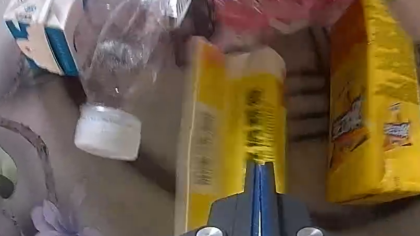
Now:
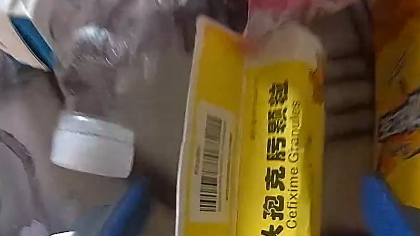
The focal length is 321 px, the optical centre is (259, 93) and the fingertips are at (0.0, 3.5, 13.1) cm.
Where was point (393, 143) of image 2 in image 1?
[341, 141]
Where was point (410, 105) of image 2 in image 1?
[353, 109]
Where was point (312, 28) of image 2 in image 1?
[277, 49]
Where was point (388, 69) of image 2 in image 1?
[341, 83]
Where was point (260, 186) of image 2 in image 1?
[241, 166]
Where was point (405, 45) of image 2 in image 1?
[352, 63]
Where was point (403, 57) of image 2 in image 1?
[350, 72]
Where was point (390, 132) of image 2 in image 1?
[339, 132]
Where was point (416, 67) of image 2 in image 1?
[358, 79]
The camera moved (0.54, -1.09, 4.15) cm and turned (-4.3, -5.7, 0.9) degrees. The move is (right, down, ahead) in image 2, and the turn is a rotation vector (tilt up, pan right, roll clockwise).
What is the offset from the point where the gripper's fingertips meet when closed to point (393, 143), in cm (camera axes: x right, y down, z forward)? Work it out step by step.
In image 1: (341, 141)
Lens distortion: too large to triangulate
Depth: about 15.3 cm
Right of the camera: about 6.9 cm
Down from the camera: about 2.5 cm
From the fingertips = (right, down, depth) - fingertips = (6.9, 2.5, 15.3) - (0.0, 3.5, 13.1) = (6.9, -1.0, 2.2) cm
Would the fingertips close on that exact spot? no
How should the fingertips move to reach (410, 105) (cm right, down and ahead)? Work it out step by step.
In image 1: (353, 109)
Lens distortion: large, but it has little effect on this depth
Corrected for the turn = (353, 109) rotated by (4.3, 5.7, -0.9) degrees = (389, 83)
Parallax in y = 83 - 105 = -22 px
Pixels from centre = 83 - 93 = -10 px
Depth = (focal length * move down - pixels from centre * move ahead) / parallax = (321 * (-1.09) - (-10) * 4.15) / (-22) = (-349.89 - (-41.5)) / (-22) = -308.39 / (-22) = 14.0 cm
Right of the camera: about 7.2 cm
Down from the camera: about 0.5 cm
From the fingertips = (right, down, depth) - fingertips = (7.2, 0.5, 14.0) - (0.0, 3.5, 13.1) = (7.2, -3.0, 0.9) cm
Would the fingertips close on that exact spot? no
